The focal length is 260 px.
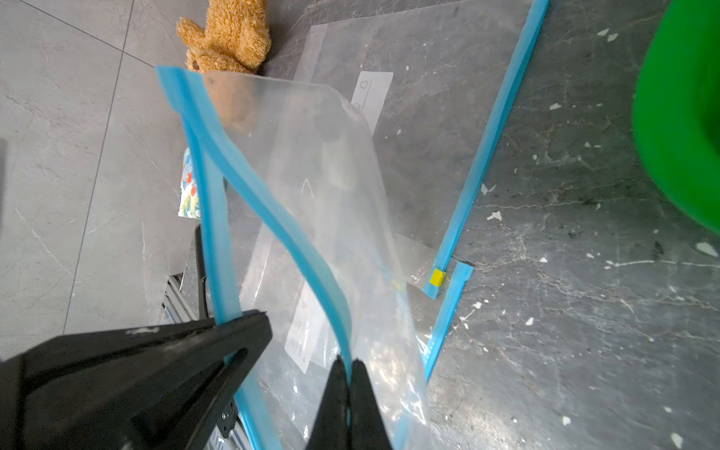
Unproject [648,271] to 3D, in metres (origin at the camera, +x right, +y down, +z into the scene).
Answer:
(0.182, 0.027, 0.172)

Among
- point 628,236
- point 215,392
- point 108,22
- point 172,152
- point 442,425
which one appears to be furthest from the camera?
point 172,152

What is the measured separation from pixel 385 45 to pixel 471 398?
35.7 cm

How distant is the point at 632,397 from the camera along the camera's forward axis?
17.1cm

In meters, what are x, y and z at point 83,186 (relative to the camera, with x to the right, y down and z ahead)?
(-0.545, -0.070, 0.496)

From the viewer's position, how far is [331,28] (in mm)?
377

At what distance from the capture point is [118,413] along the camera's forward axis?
78 mm

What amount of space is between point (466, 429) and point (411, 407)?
0.159 feet

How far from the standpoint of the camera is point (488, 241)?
0.23m

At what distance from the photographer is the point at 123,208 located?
0.55 metres

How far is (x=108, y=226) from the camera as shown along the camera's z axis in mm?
541

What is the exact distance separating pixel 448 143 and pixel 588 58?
11.0 centimetres

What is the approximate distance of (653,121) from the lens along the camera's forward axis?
0.362 ft

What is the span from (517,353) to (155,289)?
2.521ft

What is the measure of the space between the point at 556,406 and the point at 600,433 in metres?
0.02

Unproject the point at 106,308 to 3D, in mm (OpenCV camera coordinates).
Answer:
(-576, 178, 575)

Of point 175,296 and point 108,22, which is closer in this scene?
point 108,22

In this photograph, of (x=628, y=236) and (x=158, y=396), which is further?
(x=628, y=236)

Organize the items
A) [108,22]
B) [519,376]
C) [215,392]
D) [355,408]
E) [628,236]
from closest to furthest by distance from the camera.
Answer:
[355,408] < [215,392] < [628,236] < [519,376] < [108,22]

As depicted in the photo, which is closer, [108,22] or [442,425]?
[442,425]

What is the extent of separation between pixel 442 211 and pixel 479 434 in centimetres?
17.6

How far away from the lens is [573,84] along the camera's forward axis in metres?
0.20

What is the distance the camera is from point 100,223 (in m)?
0.53
